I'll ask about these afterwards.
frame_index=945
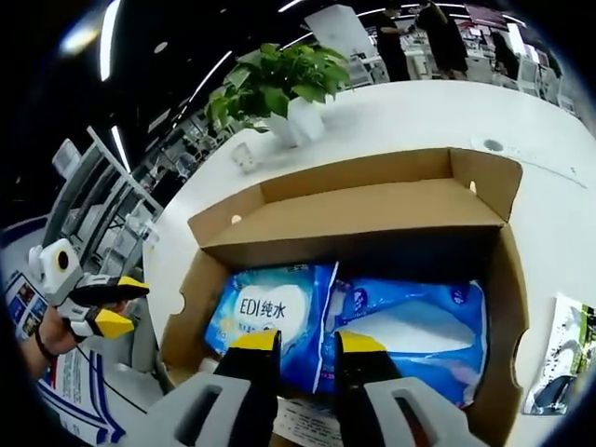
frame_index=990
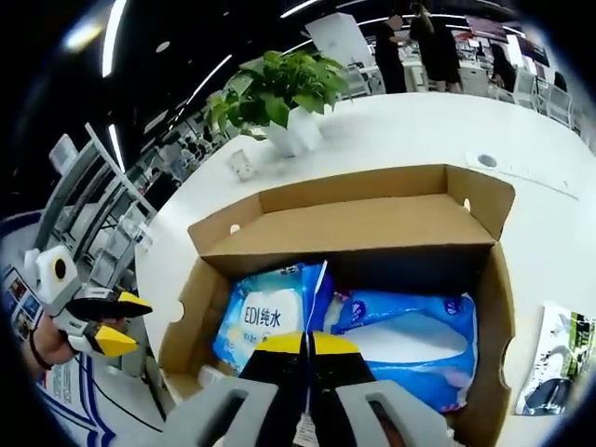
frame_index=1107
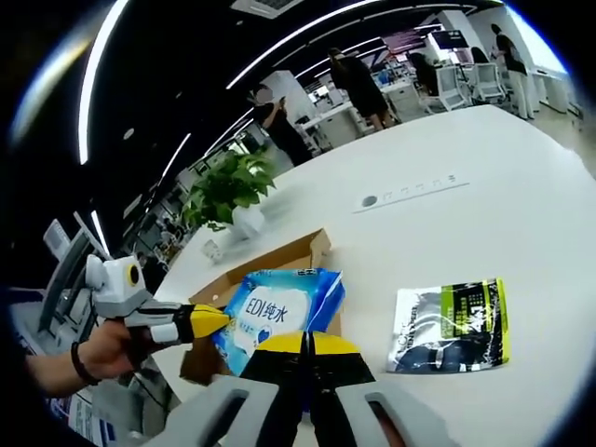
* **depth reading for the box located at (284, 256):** 43.7 centimetres.
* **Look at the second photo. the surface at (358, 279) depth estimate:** 15.0 centimetres.
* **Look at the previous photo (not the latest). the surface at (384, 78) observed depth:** 186.7 centimetres.
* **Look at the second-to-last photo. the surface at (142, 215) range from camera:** 143.6 centimetres.
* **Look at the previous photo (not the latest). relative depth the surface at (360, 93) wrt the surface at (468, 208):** 219.5 centimetres.
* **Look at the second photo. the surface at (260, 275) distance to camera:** 19.2 centimetres.
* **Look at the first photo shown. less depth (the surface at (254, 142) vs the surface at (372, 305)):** The surface at (372, 305).
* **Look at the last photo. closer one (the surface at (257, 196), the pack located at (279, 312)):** The pack located at (279, 312).
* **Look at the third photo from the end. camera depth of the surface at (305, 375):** 11.0 centimetres.
